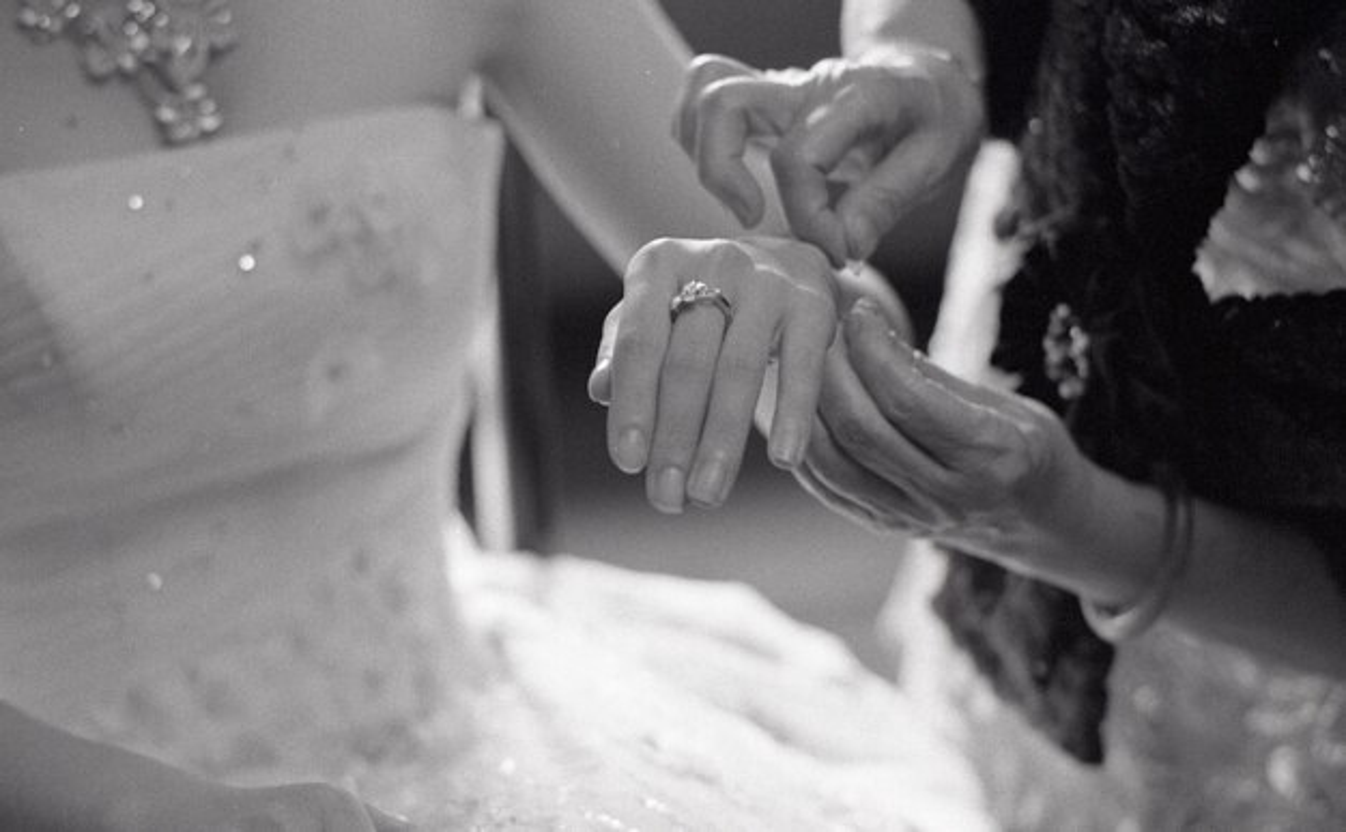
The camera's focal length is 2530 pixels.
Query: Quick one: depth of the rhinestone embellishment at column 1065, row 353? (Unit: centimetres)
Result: 94.9 cm
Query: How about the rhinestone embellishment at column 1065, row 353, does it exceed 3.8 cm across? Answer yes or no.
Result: No
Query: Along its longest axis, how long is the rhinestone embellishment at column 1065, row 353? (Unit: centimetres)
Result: 3.6 cm
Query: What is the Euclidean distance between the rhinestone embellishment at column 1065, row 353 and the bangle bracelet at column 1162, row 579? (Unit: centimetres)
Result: 9.2 cm
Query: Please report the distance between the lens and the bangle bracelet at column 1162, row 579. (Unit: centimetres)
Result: 92.4 cm
